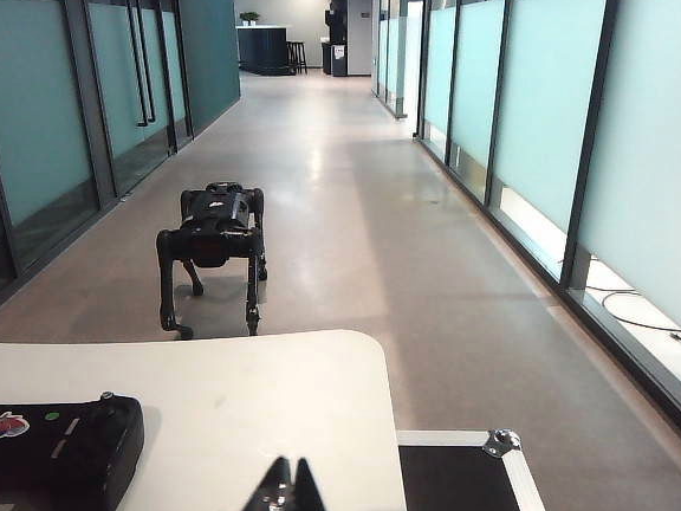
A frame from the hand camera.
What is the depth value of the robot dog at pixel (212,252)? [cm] I'd estimate 164.0 cm.
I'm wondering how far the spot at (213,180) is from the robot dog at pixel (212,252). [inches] About 90.7 in.
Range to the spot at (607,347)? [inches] 71.0 in from the camera.
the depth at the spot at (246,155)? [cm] I'd estimate 452.2 cm.
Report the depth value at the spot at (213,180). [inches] The depth is 150.6 in.
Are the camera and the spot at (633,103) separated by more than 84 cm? Yep.
